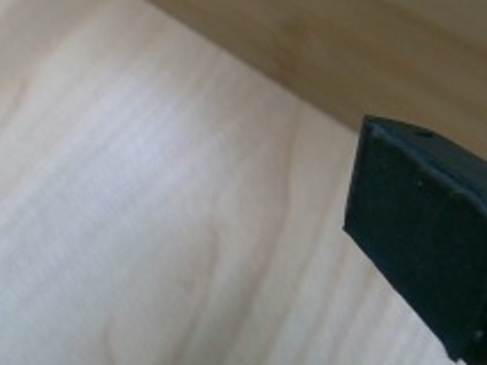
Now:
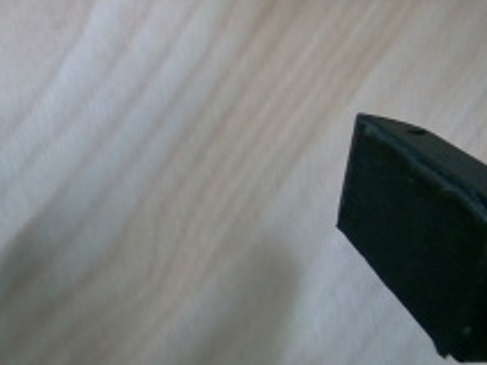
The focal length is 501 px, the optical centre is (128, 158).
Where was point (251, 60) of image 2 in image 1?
[365, 318]
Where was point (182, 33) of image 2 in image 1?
[298, 290]
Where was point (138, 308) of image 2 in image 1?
out of view
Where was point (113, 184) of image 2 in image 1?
out of view
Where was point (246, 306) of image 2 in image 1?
out of view
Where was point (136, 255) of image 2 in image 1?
out of view
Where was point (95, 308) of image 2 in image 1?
out of view
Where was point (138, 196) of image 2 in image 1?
out of view
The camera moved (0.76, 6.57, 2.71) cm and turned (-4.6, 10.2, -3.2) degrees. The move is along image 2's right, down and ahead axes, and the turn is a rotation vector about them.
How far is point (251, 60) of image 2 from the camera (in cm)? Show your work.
Match in image 1: (365, 318)
Lens distortion: small
Without the rotation = (365, 318) rotated by (4.6, -10.2, 3.2) degrees = (252, 276)
Parallax in y = 276 - 60 = 216 px
Pixels from centre = 276 - 158 = 118 px
Depth = (focal length · move down - pixels from centre · move ahead) / parallax = (501 · 6.57 - 118 · 2.71) / 216 = (3291.57 - 319.78) / 216 = 2971.79 / 216 = 13.8 cm
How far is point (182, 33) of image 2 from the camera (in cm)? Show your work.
Match in image 1: (298, 290)
Lens distortion: small
Without the rotation = (298, 290) rotated by (4.6, -10.2, 3.2) degrees = (195, 250)
Parallax in y = 250 - 33 = 217 px
Pixels from centre = 250 - 158 = 92 px
Depth = (focal length · move down - pixels from centre · move ahead) / parallax = (501 · 6.57 - 92 · 2.71) / 217 = (3291.57 - 249.32) / 217 = 3042.25 / 217 = 14.0 cm
